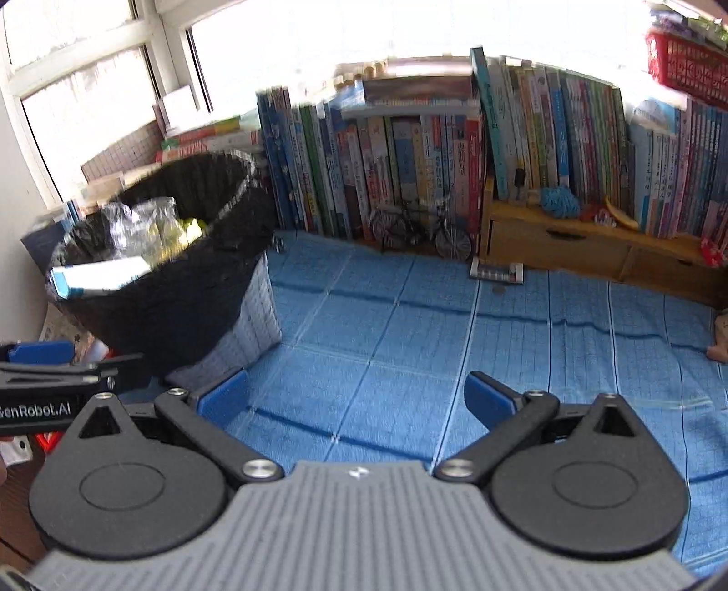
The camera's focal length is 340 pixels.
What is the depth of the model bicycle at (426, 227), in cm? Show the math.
Real size ≈ 16.6 cm
Edge pixels: (369, 220), (466, 233)
Size in pixels = sqrt((466 - 369)^2 + (233 - 220)^2) = 98 px
Distance = focal length * real size / size in pixels = 340 * 16.6 / 98 = 57.6 cm
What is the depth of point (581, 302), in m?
0.427
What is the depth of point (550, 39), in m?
0.457
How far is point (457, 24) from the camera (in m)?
0.516
